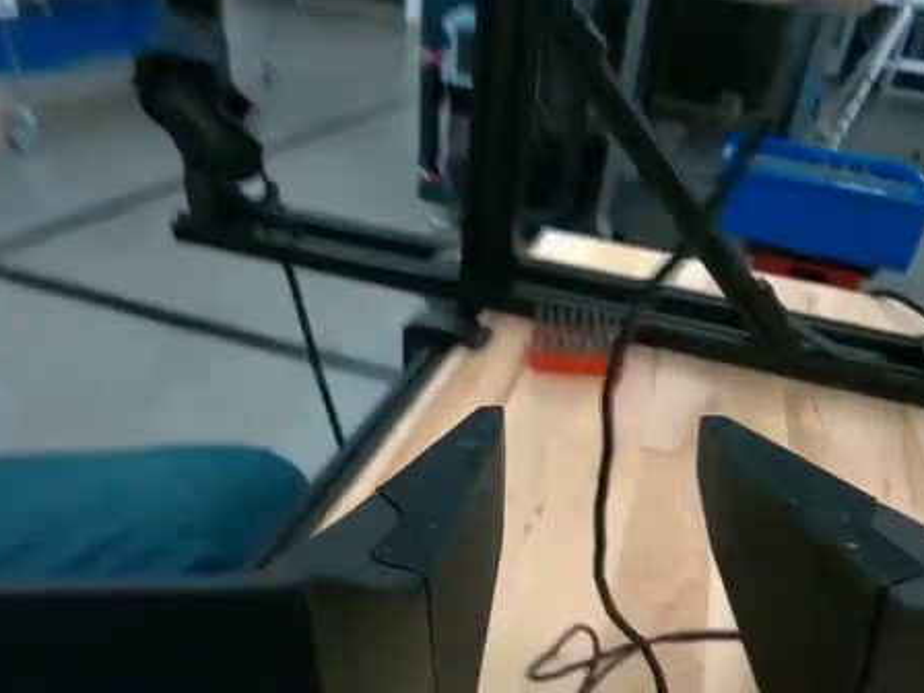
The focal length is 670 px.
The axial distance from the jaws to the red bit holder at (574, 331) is thirty-five centimetres.
